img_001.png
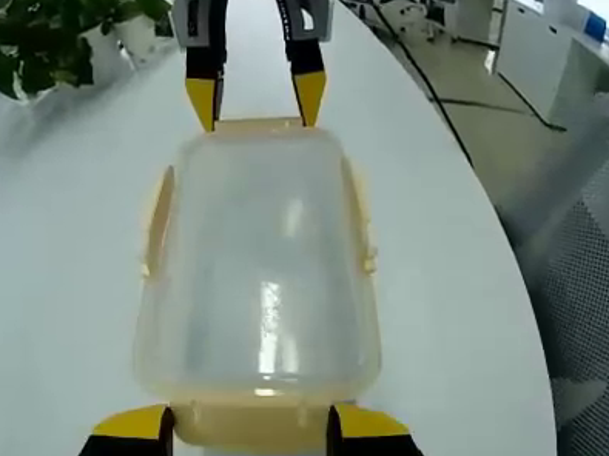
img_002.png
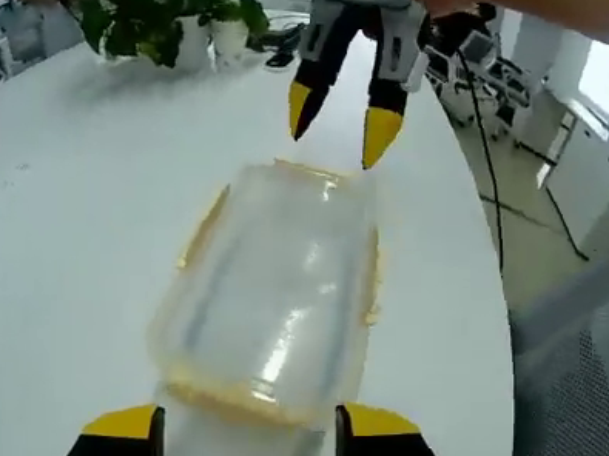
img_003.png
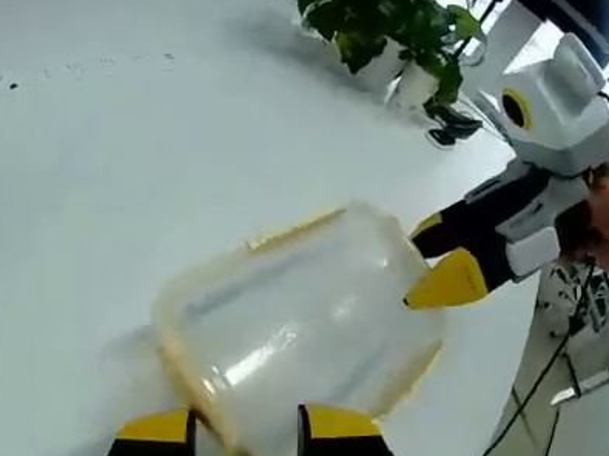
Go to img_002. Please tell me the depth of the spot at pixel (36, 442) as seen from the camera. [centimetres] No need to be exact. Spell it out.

thirteen centimetres

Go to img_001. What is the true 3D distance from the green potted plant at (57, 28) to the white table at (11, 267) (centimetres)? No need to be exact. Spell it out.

thirty-nine centimetres

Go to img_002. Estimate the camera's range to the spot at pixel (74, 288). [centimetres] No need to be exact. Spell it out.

twenty-two centimetres

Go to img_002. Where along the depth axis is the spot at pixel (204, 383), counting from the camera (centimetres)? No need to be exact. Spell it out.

nineteen centimetres

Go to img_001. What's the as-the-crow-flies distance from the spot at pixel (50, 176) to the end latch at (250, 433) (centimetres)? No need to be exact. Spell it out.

forty-four centimetres

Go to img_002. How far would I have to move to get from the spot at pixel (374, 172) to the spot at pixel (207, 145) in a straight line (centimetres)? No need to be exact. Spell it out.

twenty-one centimetres

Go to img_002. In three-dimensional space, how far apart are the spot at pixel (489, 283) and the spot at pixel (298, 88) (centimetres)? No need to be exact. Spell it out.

twenty-seven centimetres

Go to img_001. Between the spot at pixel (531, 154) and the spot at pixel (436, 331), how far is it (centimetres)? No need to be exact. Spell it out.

one hundred ninety-seven centimetres

